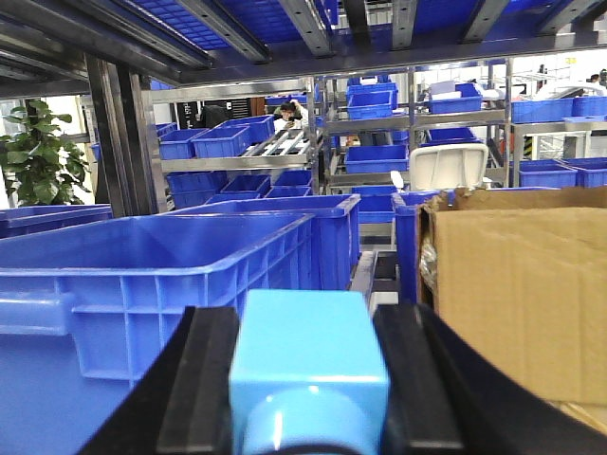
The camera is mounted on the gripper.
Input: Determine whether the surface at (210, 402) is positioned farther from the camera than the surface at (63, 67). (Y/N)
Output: N
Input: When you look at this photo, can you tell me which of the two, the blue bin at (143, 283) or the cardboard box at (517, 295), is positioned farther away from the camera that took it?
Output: the cardboard box
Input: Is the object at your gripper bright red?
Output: No, it is light blue.
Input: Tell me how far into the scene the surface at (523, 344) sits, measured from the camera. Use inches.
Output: roughly 15.4 in
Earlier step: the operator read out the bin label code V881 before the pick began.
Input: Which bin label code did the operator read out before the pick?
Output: V881
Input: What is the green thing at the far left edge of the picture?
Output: It is a leafy plant.
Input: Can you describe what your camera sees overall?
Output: You are looking at a storage area with metal shelving that holds many blue bins. A large blue bin stands on the left and a cardboard box on the right, with a leafy plant at the far left. In front, your dark gripper is at a light blue object.
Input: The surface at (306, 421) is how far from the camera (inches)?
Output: roughly 3.2 in
